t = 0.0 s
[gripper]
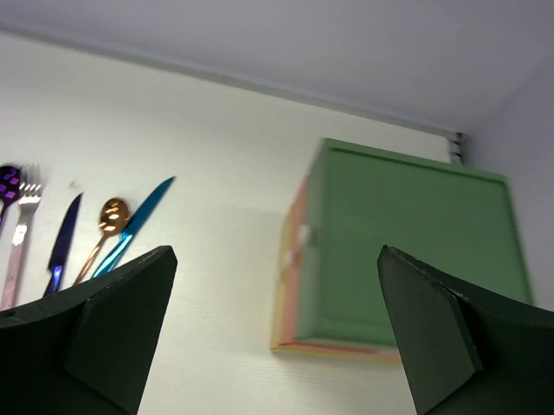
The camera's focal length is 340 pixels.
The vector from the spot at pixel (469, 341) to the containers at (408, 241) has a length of 9.2 inches.
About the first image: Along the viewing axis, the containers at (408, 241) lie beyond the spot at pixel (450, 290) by 8.1 inches.
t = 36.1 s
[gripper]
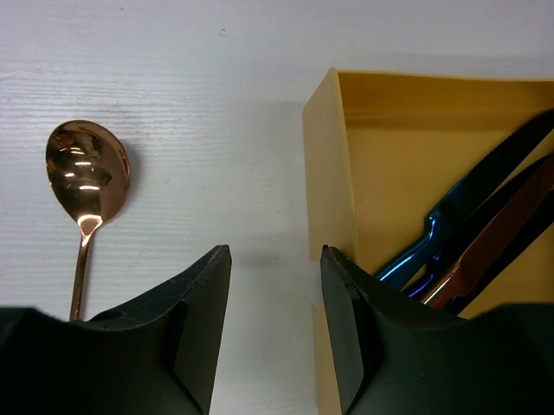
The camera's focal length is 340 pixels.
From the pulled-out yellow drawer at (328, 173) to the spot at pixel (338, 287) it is 2.8 inches.
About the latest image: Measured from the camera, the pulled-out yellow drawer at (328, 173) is 6.5 inches away.
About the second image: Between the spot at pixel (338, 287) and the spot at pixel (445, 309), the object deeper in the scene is the spot at pixel (445, 309).
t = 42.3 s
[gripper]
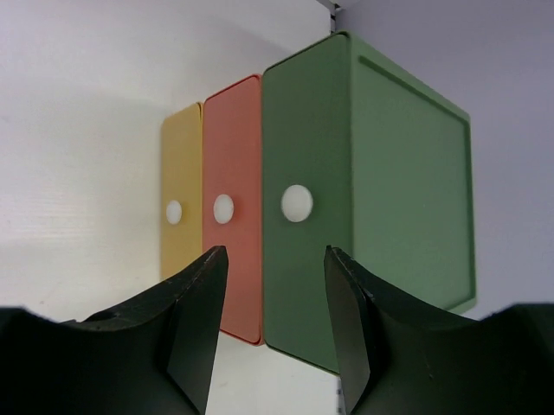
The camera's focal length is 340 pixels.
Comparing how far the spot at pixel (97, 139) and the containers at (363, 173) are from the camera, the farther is the spot at pixel (97, 139).
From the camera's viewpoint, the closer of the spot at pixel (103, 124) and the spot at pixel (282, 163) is the spot at pixel (282, 163).
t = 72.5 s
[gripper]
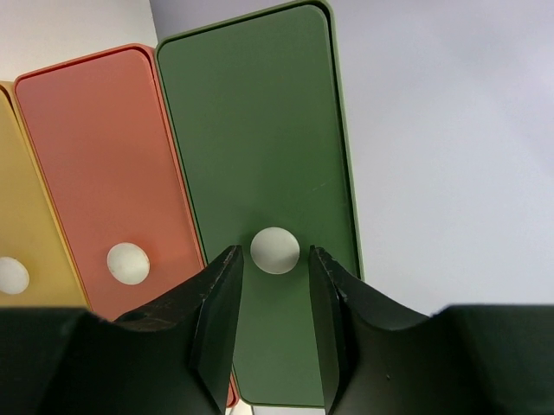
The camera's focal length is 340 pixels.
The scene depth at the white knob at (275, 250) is 6.0 inches.
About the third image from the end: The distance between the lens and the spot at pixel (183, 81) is 7.2 inches.
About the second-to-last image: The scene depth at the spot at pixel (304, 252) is 7.7 inches.
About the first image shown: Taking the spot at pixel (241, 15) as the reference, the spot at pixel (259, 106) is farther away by 3.2 inches.
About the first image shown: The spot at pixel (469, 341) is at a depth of 3.0 inches.
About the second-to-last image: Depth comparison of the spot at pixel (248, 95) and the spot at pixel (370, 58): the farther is the spot at pixel (248, 95).
